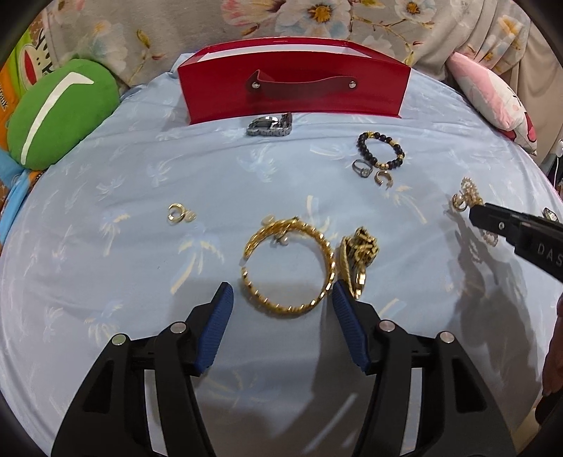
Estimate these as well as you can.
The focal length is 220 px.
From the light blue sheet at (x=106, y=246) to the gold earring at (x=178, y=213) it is 7.7 centimetres.
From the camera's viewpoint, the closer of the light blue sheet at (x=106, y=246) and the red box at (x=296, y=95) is the light blue sheet.
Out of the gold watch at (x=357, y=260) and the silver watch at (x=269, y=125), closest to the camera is the gold watch.
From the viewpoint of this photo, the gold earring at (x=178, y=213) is 16.2 centimetres away.
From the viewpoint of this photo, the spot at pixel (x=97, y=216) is 16.5 centimetres away.
